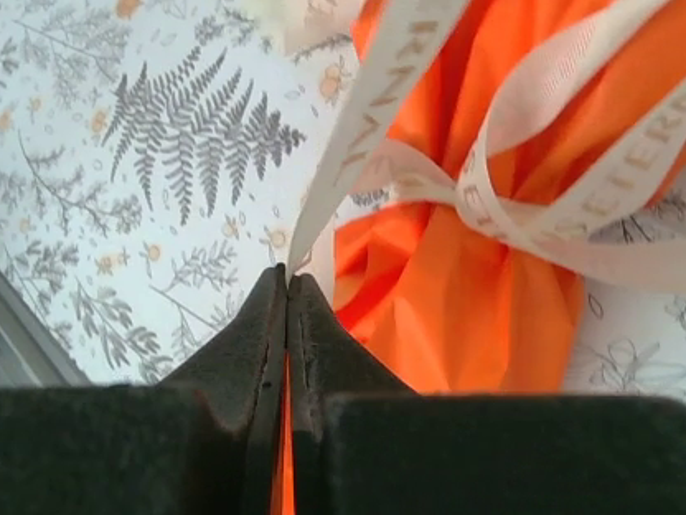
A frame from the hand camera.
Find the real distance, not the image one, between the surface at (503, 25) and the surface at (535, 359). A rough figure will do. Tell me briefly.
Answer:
roughly 0.12 m
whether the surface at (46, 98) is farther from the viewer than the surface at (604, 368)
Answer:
Yes
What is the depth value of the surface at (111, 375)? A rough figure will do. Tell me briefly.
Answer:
The surface at (111, 375) sits about 0.38 m away.
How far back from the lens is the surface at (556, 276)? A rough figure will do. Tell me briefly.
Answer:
Estimated at 0.22 m.
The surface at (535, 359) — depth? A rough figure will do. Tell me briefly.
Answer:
Around 0.22 m.
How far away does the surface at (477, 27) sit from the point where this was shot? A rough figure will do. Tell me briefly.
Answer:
0.24 m or so.
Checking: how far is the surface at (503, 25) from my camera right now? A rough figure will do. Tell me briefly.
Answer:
0.23 m, roughly.
